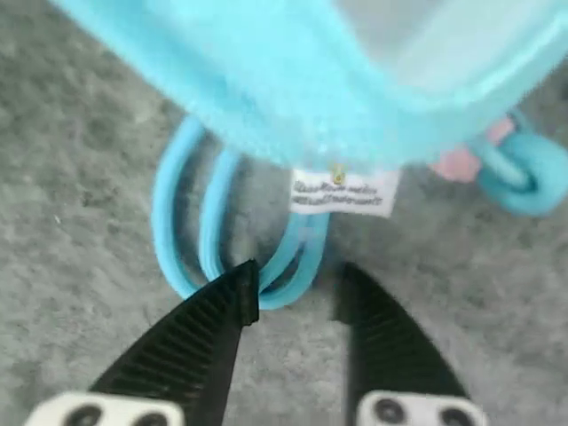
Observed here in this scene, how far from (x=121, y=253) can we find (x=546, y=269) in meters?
0.13

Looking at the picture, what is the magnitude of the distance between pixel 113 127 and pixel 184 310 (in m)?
0.05

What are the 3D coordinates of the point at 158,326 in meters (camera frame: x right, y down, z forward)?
(-0.032, 0.027, 0.097)

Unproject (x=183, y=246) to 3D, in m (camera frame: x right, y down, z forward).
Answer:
(-0.033, 0.010, 0.120)

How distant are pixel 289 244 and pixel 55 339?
8.7cm

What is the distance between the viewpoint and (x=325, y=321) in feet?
0.43

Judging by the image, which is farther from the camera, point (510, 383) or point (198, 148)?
point (510, 383)

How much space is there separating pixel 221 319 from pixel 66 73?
0.239 feet

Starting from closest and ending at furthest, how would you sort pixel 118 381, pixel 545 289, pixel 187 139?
pixel 118 381, pixel 187 139, pixel 545 289

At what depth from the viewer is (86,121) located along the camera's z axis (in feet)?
0.34

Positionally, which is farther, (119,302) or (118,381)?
(119,302)

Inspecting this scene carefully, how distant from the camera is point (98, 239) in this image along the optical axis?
11.9cm

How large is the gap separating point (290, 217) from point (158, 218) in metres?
0.04

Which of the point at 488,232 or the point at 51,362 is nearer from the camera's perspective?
the point at 488,232

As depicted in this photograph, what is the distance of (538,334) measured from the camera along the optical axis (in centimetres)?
13.3

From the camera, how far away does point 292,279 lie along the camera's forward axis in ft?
0.41

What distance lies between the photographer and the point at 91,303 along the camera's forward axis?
129 mm

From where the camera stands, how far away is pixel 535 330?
0.434ft

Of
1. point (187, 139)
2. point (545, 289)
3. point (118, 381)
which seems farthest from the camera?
point (545, 289)

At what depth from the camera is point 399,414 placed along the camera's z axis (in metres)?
0.07

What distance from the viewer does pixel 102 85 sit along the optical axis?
10.1 cm

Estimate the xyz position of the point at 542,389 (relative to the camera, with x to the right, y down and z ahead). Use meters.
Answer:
(0.089, 0.063, 0.143)

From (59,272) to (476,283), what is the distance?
0.13m
